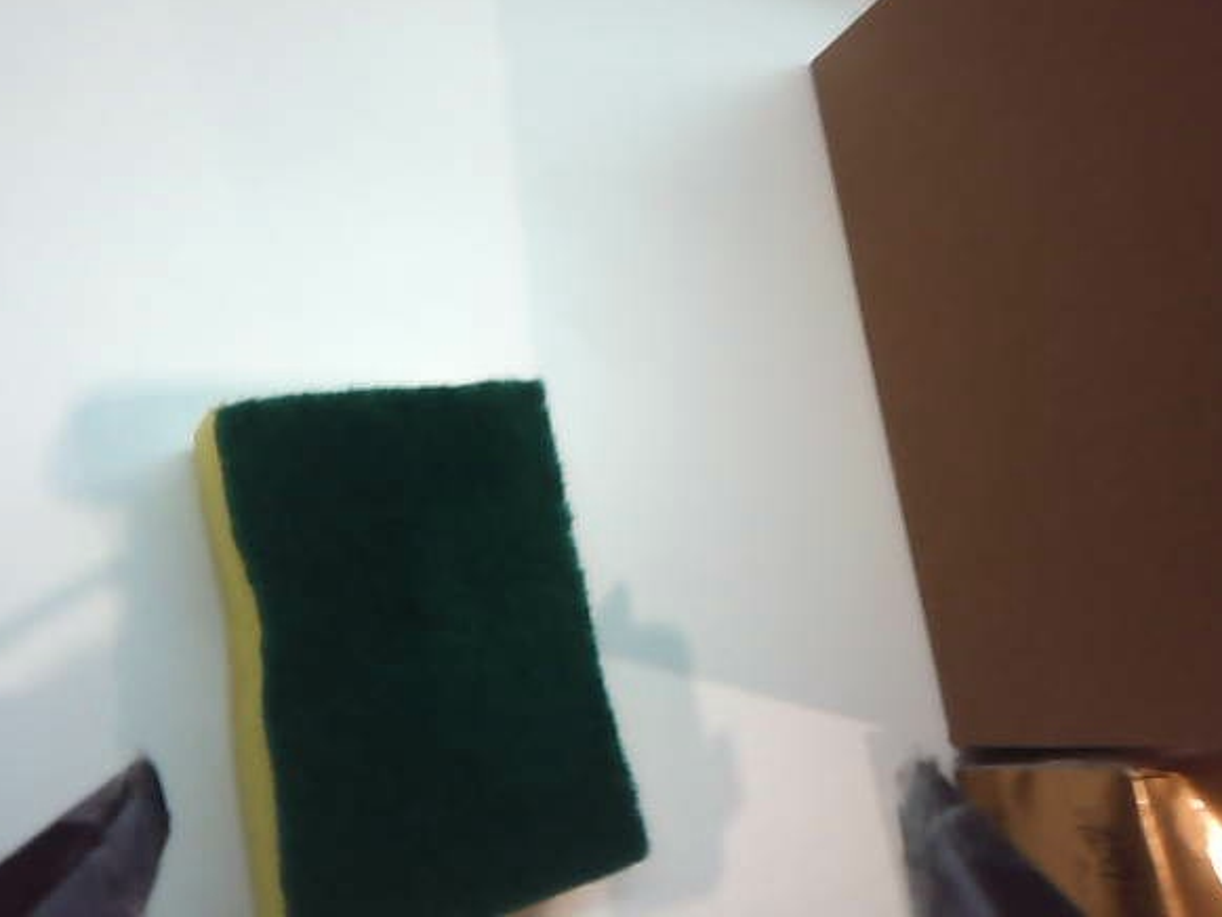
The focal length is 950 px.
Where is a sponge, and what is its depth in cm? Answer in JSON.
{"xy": [434, 770], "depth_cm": 17.4}
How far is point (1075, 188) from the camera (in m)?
0.245
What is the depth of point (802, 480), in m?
0.281
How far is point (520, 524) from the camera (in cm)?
19.7
